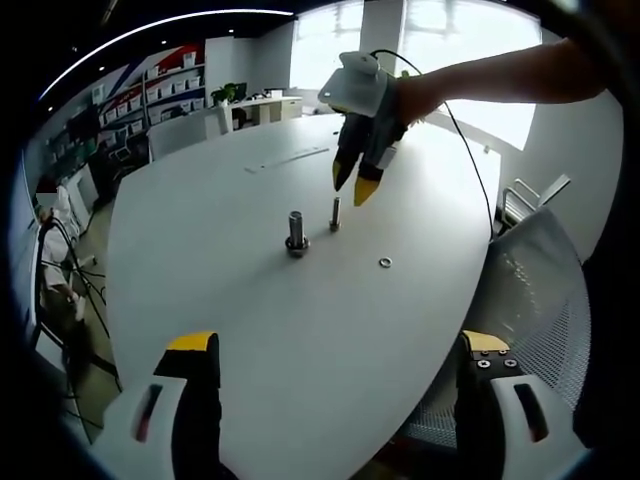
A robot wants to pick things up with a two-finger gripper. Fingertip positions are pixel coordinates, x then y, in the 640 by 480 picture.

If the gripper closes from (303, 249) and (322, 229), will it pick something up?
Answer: No

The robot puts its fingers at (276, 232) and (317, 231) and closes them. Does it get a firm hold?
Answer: Yes

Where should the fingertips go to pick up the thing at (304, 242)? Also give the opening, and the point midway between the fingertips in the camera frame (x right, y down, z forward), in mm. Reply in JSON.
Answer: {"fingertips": [[284, 234], [309, 232]], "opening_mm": 36, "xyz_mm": [-49, -16, 298]}

